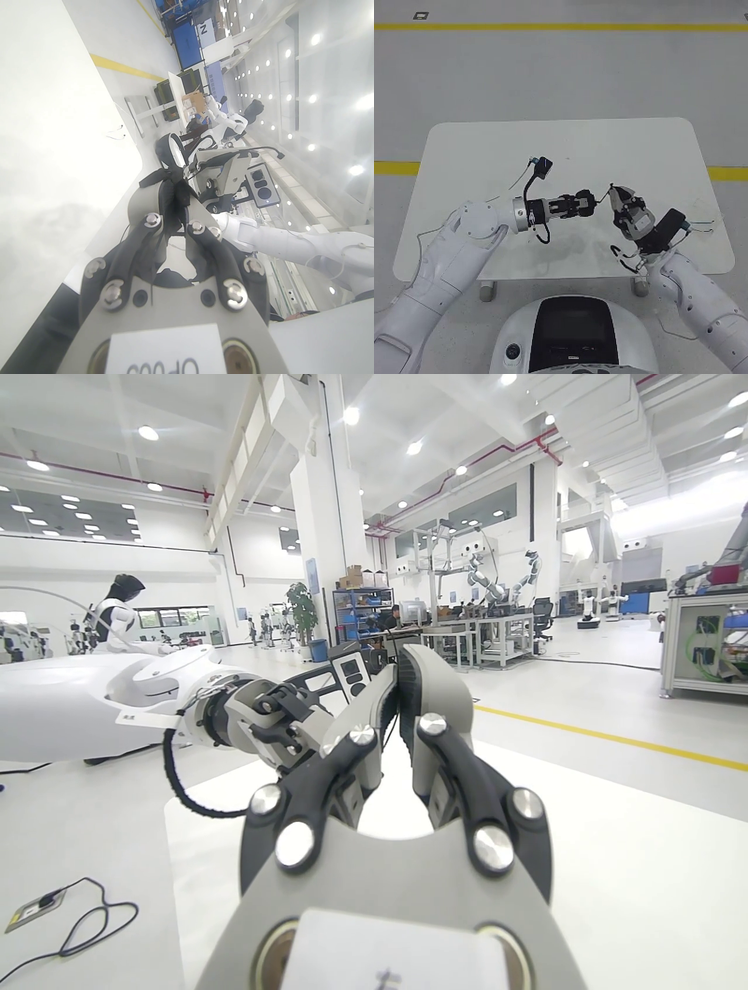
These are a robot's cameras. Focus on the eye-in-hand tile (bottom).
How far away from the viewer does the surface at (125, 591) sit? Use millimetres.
About 2162mm.
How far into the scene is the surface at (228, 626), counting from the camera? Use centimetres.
About 701.6cm.
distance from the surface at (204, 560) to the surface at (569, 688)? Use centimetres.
About 869.1cm.
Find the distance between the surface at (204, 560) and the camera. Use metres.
About 6.962m.
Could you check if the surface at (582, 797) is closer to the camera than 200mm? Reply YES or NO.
NO.
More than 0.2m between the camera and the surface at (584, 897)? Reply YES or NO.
YES.
